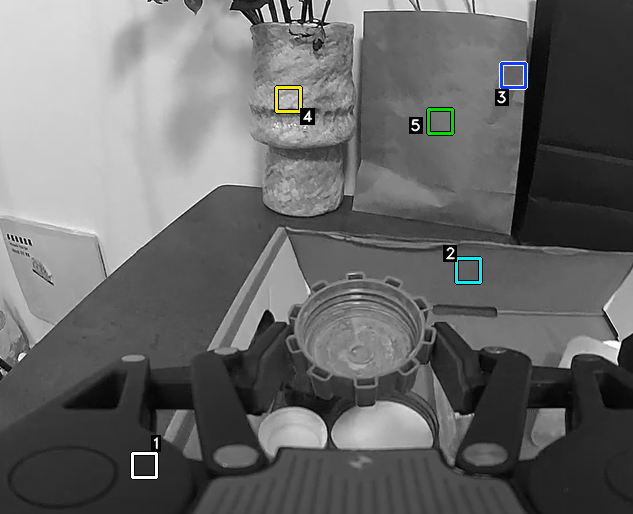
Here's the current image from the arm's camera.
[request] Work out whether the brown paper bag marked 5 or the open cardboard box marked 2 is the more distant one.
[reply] the brown paper bag
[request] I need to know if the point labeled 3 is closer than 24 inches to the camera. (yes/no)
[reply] yes
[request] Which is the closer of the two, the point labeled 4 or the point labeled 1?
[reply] the point labeled 1
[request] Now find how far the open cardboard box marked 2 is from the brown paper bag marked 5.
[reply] 8.8 inches
